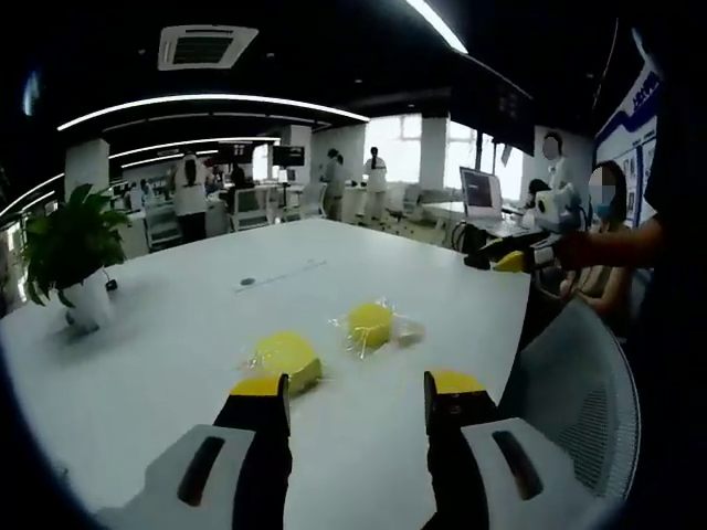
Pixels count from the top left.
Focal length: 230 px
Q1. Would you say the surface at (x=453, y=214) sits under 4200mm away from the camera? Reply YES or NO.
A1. YES

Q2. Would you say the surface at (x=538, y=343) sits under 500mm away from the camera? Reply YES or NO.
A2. YES

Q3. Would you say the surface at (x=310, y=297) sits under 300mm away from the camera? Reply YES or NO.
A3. NO

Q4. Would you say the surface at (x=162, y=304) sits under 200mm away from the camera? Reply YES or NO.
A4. NO

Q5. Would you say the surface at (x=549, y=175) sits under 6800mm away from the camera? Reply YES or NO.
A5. YES

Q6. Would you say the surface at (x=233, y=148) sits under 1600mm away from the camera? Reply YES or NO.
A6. NO

